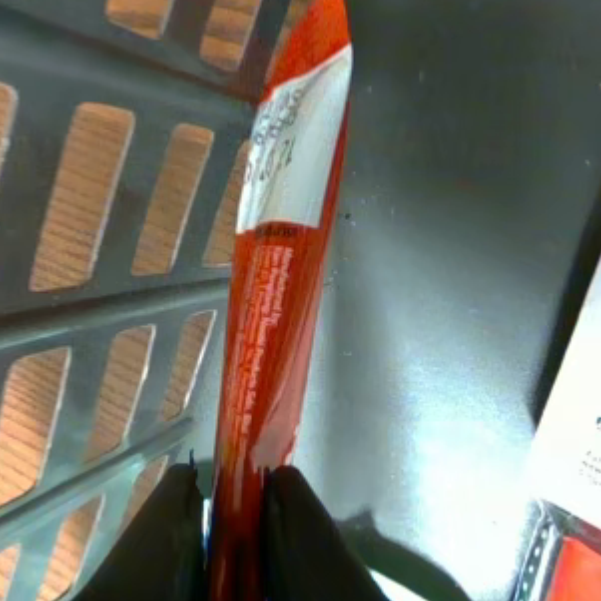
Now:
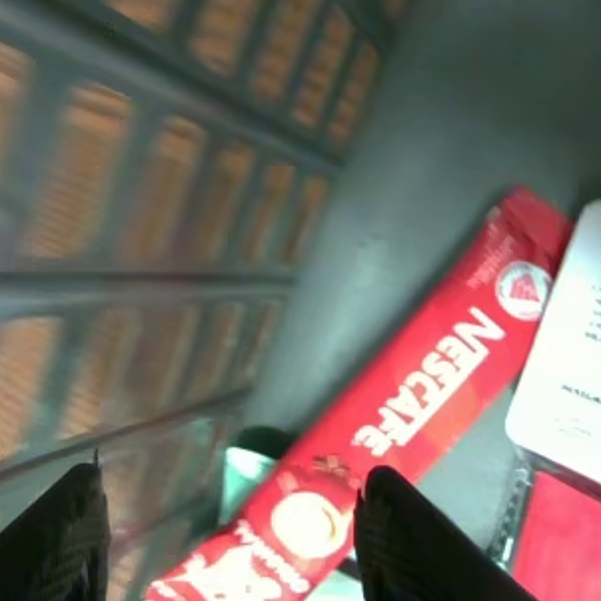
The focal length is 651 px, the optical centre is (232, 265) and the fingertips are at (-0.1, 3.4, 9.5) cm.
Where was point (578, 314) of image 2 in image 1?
out of view
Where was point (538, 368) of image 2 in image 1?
[567, 396]
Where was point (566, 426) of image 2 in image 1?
out of view
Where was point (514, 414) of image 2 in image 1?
[536, 456]
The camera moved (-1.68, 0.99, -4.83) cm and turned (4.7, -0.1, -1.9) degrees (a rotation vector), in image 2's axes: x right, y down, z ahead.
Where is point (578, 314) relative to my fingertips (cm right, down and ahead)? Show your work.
Same point in image 1: out of view, so can't triangulate
Estimated depth ~ 16.2 cm
Right of the camera = (x - centre x) * depth / focal length = (578 - 232) * 16.2 / 651 = 8.6 cm
Down from the camera = (y - centre y) * depth / focal length = (314 - 265) * 16.2 / 651 = 1.2 cm
From the fingertips = (right, down, depth) - fingertips = (8.6, 1.2, 16.2) - (-0.1, 3.4, 9.5) = (8.7, -2.2, 6.7) cm
Between the fingers? no
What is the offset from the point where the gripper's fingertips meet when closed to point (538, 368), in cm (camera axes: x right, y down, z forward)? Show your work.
Same point in image 1: (567, 396)
Lens distortion: small
With the camera's turn undone = (567, 396) rotated by (-4.7, 0.1, 1.9) degrees = (570, 464)
Parallax in y = 464 - 368 = 96 px
Pixels from centre = 464 - 265 = 199 px
Depth = (focal length * move down - pixels from centre * move ahead) / parallax = (651 * 0.99 - 199 * (-4.83)) / 96 = (644.49 - (-961.17)) / 96 = 1605.66 / 96 = 16.7 cm
Right of the camera = (x - centre x) * depth / focal length = (538 - 232) * 16.7 / 651 = 7.8 cm
Down from the camera = (y - centre y) * depth / focal length = (368 - 265) * 16.7 / 651 = 2.6 cm
From the fingertips = (right, down, depth) - fingertips = (7.8, 2.6, 16.7) - (-0.1, 3.4, 9.5) = (7.9, -0.8, 7.2) cm
Between the fingers? no
